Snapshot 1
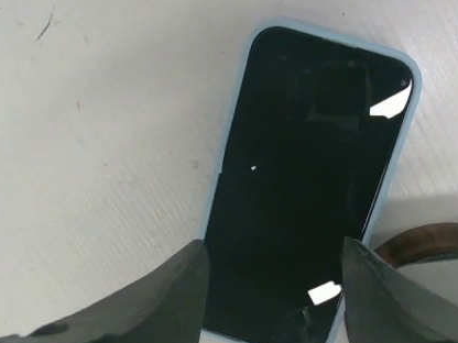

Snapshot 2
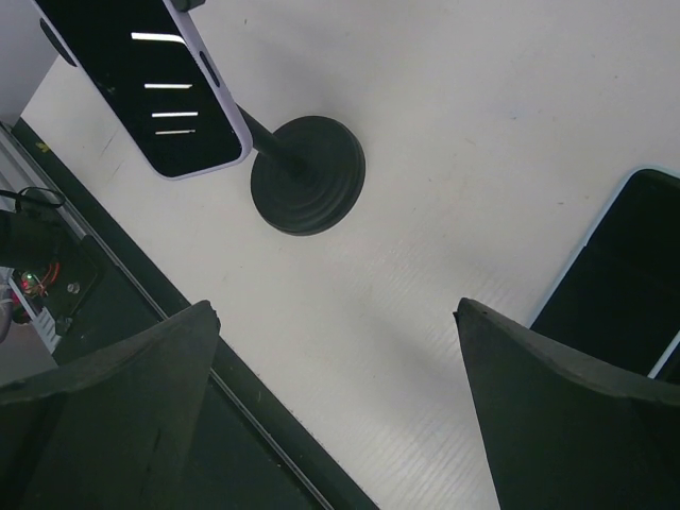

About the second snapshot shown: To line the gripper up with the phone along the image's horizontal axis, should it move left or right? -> left
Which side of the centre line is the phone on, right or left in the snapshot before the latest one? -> right
